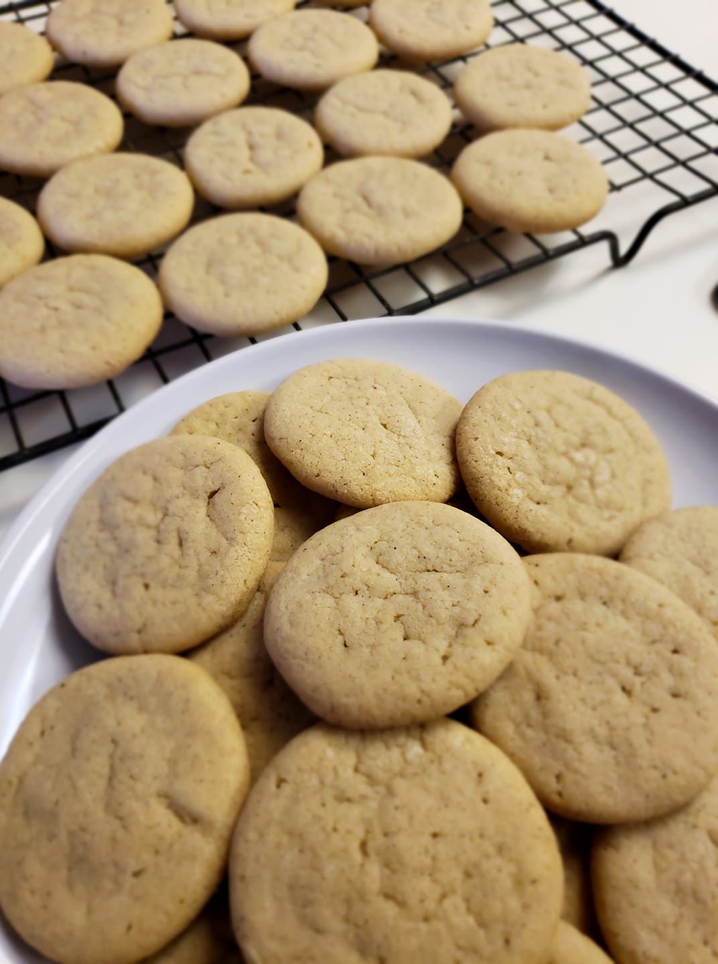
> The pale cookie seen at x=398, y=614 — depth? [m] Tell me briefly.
Estimated at 0.24 metres.
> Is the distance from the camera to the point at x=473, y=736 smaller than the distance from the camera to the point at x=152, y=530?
Yes.
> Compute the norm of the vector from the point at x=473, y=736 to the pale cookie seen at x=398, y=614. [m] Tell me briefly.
Approximately 0.03 metres.
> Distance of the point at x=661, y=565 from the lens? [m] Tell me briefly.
I'd say 0.26 metres.
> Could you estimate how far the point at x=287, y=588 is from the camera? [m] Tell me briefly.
The point at x=287, y=588 sits about 0.24 metres away.
